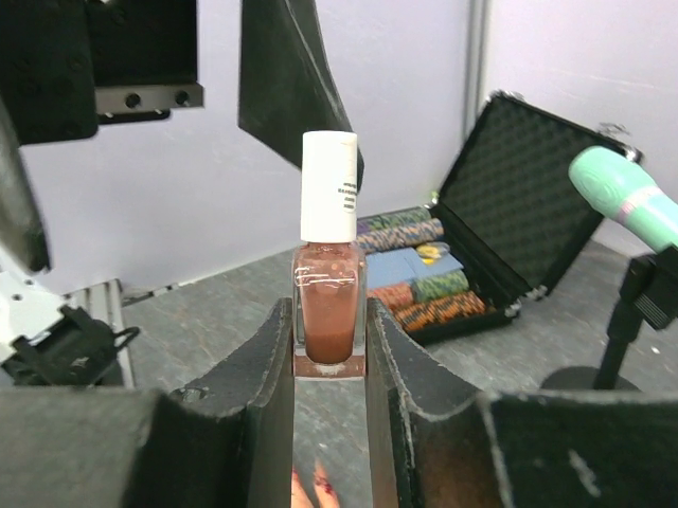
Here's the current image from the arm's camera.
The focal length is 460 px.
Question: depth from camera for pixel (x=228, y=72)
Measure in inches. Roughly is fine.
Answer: 27 in

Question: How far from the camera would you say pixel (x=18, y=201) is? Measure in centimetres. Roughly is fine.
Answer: 9 cm

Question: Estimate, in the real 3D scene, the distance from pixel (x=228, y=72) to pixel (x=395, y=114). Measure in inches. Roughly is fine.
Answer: 13 in

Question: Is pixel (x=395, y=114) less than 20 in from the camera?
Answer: No

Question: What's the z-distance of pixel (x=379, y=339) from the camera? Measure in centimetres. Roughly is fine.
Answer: 11 cm

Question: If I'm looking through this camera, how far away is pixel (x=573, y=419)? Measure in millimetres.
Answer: 33 mm

